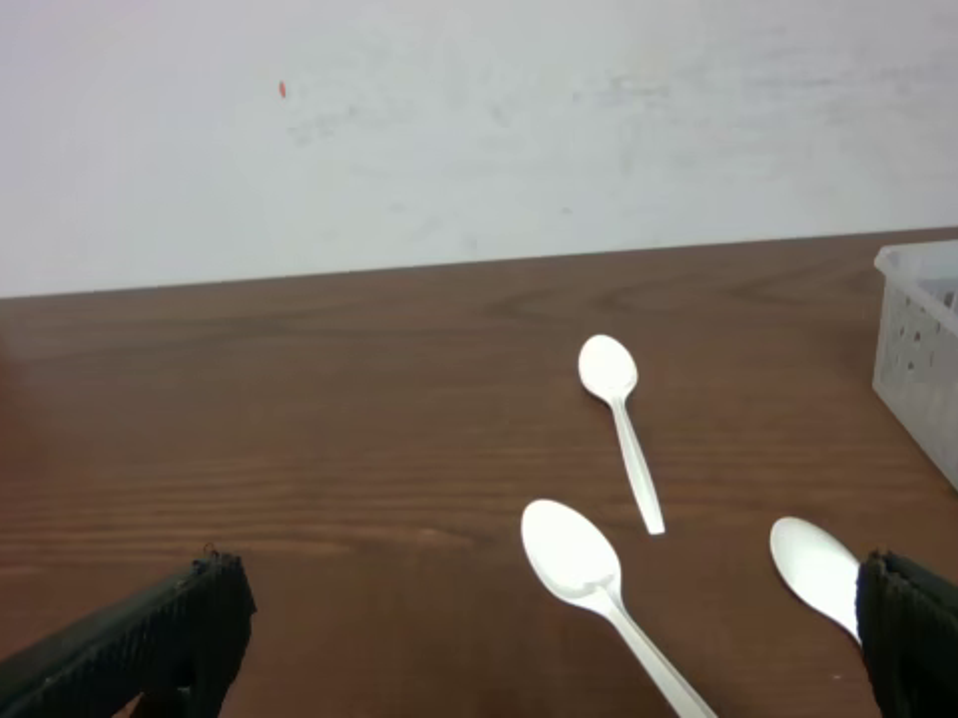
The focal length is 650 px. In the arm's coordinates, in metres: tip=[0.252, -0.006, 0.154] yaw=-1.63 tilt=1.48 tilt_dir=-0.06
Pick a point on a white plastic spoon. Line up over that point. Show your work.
White plastic spoon: at (817, 567)
Where the gripper would land: below the image
Gap right in the image ≈ 0.114 m
Gap up in the image ≈ 0.133 m
Image right, in the arm's axes = (cos(yaw), sin(yaw)) = (cos(-1.63), sin(-1.63)) = (-0.059, -0.998)
Image up, in the arm's axes = (-sin(yaw), cos(yaw)) = (0.998, -0.059)
Move = gap right × image right + gap up × image up = 0.114 × (-0.059, -0.998) + 0.133 × (0.998, -0.059) = (0.126, -0.122) m
Target = tip + move = (0.252, -0.006) + (0.126, -0.122) = (0.378, -0.128) m
Length of the move = √(0.126² + (-0.122)²) = 0.175 m
Lined up to begin with (within 0.02 m)? 0.175 ≥ 0.02, so no
